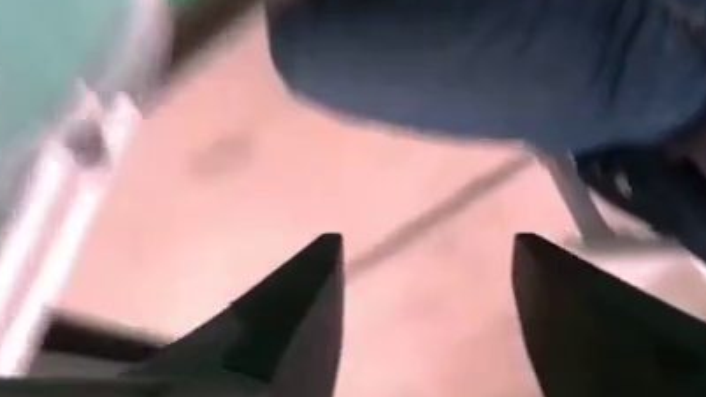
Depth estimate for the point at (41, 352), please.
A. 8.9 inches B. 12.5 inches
A. 8.9 inches
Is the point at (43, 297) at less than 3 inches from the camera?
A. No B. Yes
A. No
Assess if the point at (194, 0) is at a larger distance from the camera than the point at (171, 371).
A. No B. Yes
B. Yes
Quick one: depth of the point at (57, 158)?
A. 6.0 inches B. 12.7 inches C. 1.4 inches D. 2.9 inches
A. 6.0 inches
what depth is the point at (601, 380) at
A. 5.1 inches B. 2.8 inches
B. 2.8 inches
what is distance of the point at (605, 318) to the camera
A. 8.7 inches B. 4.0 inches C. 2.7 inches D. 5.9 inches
C. 2.7 inches
